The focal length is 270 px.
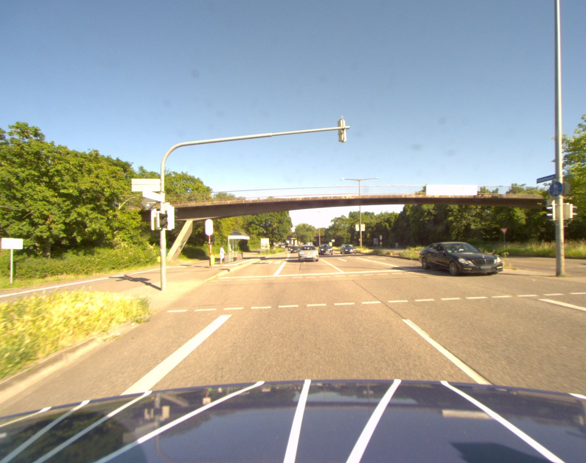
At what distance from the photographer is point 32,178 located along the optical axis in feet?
44.8

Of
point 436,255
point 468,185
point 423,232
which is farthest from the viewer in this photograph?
point 423,232

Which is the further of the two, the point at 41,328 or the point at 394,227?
the point at 394,227

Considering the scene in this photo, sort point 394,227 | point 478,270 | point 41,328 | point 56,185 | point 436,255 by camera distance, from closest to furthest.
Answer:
point 41,328, point 478,270, point 436,255, point 56,185, point 394,227

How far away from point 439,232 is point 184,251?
46123 millimetres

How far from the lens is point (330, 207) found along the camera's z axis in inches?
1084

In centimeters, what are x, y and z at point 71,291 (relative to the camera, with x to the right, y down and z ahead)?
(-886, 244, 1114)

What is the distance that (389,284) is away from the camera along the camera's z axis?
10.1 m

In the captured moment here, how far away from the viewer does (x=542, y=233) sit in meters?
34.9

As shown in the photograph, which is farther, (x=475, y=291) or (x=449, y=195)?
(x=449, y=195)

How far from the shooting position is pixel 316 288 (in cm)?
1008

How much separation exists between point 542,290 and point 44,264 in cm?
2016

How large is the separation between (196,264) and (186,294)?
16182 mm

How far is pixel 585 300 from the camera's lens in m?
6.24

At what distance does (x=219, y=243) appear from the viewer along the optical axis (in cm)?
4226

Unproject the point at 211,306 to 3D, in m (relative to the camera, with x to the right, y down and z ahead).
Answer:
(-2.34, 2.18, 7.75)

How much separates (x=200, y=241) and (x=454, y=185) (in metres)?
32.5

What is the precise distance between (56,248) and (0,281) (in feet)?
19.4

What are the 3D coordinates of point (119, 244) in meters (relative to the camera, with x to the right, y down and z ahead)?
(-12.12, 0.95, 19.46)

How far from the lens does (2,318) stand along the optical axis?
12.9 ft

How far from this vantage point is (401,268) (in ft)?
52.3

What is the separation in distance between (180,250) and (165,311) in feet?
69.2

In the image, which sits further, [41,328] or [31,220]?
[31,220]
